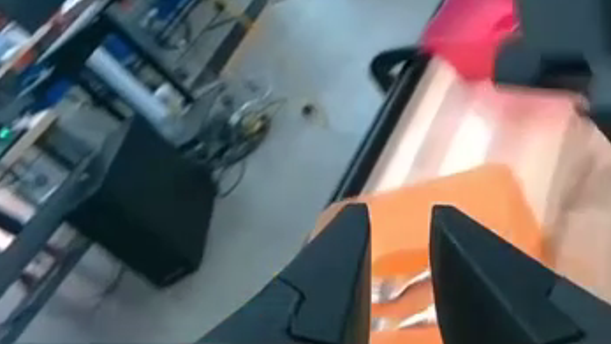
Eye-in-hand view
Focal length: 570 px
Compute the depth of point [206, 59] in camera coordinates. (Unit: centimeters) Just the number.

438.7

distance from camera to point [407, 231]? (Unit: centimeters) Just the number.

48.3

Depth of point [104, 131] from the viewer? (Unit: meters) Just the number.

3.174

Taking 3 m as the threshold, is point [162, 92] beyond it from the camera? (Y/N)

Y.

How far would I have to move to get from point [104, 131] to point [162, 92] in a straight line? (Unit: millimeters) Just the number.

791

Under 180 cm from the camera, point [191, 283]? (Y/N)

N.

